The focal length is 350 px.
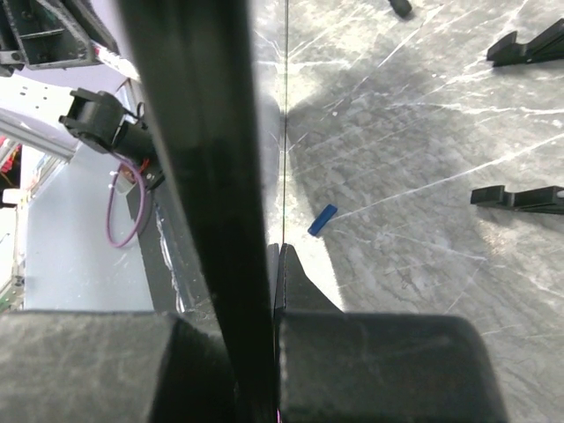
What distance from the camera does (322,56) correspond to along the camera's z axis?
1.603ft

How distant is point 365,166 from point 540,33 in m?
0.207

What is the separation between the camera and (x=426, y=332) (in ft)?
0.110

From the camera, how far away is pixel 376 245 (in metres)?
0.352

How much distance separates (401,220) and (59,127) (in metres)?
0.531

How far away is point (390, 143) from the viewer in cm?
38.2

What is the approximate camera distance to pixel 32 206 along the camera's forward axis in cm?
92.4

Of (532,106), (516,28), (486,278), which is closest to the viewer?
(486,278)

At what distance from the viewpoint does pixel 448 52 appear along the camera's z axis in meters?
0.378

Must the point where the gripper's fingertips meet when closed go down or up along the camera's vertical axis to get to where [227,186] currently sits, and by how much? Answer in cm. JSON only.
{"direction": "up", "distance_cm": 2.2}

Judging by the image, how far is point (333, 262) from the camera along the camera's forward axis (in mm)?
374

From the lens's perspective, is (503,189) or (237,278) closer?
(237,278)

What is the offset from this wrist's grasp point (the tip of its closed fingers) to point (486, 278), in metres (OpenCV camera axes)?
(0.172, 0.039, 0.139)

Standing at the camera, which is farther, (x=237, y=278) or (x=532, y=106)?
(x=532, y=106)

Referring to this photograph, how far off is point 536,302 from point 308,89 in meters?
0.361

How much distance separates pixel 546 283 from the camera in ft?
0.870

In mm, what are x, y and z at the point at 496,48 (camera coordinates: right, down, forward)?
(198, -153, 326)

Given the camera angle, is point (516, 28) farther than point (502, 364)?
Yes

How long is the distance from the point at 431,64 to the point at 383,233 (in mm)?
200

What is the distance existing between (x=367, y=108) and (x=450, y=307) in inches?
9.48

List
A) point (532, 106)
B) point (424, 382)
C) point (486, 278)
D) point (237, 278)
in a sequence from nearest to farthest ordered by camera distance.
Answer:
1. point (424, 382)
2. point (237, 278)
3. point (486, 278)
4. point (532, 106)

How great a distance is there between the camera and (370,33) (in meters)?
0.451

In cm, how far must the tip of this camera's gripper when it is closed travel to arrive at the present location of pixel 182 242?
40.4

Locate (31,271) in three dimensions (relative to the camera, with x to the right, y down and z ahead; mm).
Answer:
(-594, 143, 791)

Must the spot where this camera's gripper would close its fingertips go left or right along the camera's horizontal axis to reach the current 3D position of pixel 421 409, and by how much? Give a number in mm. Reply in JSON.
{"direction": "right", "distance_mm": 17}

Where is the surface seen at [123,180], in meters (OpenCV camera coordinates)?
(-0.326, -0.059, 0.681)

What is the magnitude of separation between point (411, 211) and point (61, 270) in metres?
0.706
